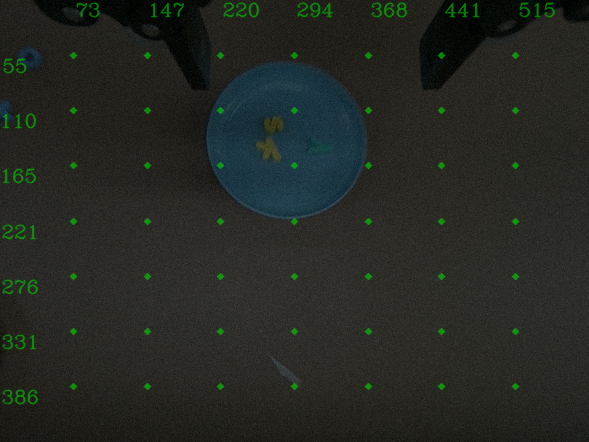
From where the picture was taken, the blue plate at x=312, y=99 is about forty-six centimetres away.
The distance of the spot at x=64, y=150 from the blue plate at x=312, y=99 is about thirty-one centimetres.
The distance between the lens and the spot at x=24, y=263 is forty-one centimetres.
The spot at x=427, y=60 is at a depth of fourteen centimetres.
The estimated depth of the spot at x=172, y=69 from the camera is forty-five centimetres.
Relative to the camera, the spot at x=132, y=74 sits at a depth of forty-five centimetres.
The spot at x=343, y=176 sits forty-five centimetres from the camera.
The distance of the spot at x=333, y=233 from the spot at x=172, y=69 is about twenty-nine centimetres.
